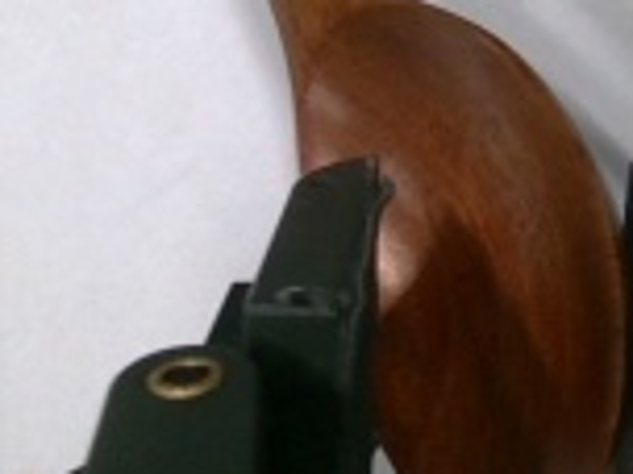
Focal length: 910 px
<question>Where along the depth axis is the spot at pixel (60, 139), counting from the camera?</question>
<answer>13.8 centimetres.</answer>
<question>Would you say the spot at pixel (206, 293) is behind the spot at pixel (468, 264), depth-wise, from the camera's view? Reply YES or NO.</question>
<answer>YES.</answer>
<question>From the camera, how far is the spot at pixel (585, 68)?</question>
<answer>12.2 centimetres.</answer>
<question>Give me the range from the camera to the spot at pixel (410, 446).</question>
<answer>8.2 centimetres.</answer>
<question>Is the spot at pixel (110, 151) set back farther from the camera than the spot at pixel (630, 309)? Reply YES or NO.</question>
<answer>YES.</answer>
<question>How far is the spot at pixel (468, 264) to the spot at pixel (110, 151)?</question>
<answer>7.0 centimetres.</answer>
